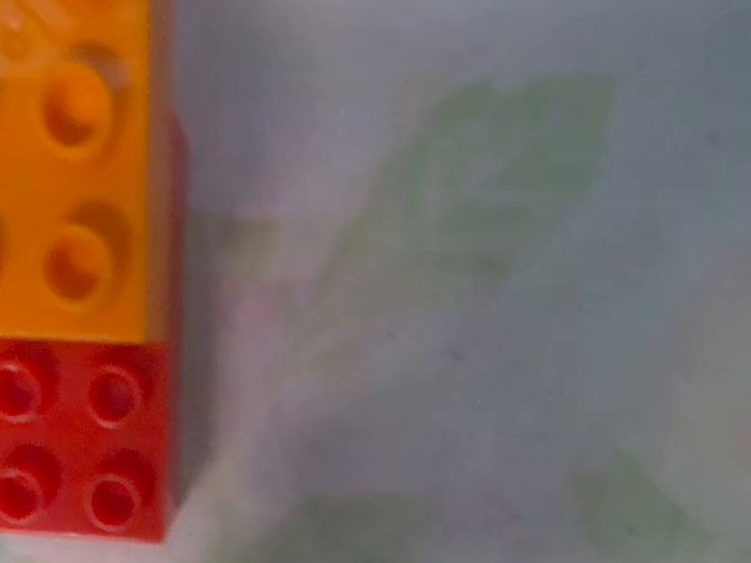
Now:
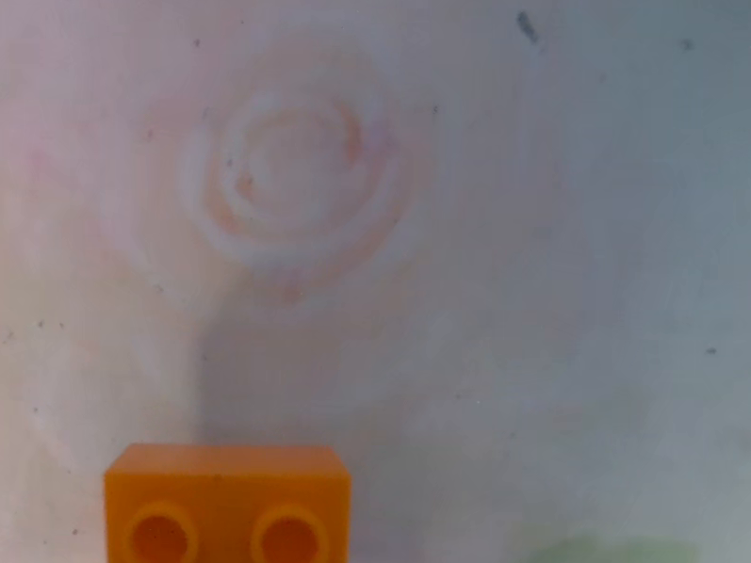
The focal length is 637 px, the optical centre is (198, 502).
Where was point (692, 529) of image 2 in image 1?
[602, 57]
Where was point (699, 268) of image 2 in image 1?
out of view
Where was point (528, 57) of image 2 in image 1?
out of view
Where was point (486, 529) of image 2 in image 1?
[368, 92]
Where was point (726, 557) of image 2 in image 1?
[646, 89]
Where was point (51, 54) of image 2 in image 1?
out of view
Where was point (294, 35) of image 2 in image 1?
out of view
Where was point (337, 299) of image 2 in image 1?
out of view
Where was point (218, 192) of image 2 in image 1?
out of view
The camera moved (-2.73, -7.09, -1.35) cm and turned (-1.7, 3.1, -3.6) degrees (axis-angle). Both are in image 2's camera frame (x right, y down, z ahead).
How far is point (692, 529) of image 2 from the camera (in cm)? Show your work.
Match in image 1: (602, 57)
Lens distortion: small, but non-square pixels can throw off triangulation
Depth ≈ 11.8 cm
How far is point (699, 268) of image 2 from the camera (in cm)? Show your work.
Match in image 1: out of view, so can't triangulate
Depth ≈ 10.7 cm
